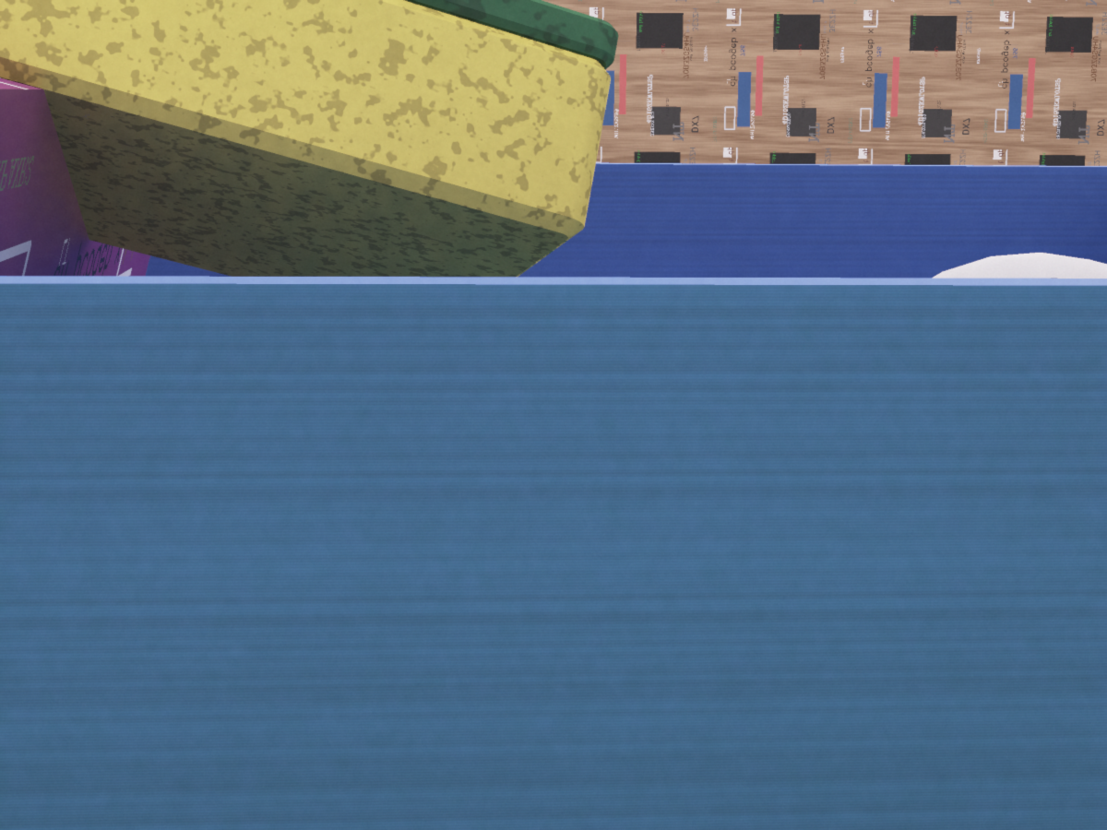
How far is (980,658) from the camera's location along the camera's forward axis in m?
0.17

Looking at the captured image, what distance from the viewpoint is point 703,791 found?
0.574 feet

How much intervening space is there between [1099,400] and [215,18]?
0.14 meters

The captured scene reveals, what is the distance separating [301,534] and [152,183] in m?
0.12

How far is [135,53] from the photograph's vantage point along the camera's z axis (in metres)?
0.25

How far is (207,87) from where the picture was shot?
0.25 meters

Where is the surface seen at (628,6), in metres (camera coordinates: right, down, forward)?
(0.155, -0.840, 3.802)

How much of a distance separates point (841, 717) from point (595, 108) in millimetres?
123

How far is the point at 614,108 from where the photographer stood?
383.7cm

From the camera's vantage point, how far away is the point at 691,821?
176 millimetres

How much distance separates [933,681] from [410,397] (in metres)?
0.06

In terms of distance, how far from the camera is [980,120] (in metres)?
3.86

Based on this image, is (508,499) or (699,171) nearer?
(508,499)

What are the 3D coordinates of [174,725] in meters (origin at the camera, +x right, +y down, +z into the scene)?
(-0.035, 0.029, 0.171)

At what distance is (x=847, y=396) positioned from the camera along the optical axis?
0.17m

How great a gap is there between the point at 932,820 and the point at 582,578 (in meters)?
0.04

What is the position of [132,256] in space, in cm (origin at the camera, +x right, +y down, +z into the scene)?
(-8.5, -3.2, 37.4)

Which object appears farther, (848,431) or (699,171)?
(699,171)

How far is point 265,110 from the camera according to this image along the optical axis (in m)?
0.25

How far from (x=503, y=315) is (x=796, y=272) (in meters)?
0.31
